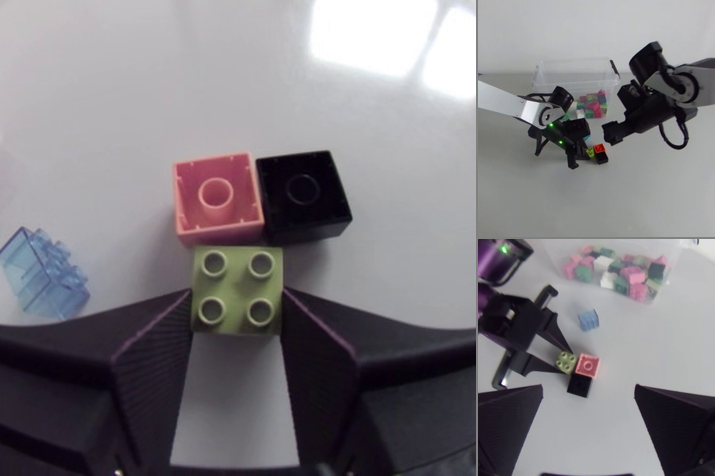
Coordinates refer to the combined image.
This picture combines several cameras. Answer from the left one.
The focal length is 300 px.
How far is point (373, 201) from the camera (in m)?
0.132
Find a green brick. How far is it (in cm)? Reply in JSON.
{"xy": [237, 289], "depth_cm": 10.2}
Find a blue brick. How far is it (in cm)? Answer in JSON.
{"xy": [42, 271], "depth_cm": 9.5}
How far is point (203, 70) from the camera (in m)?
0.170
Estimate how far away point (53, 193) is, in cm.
14.2
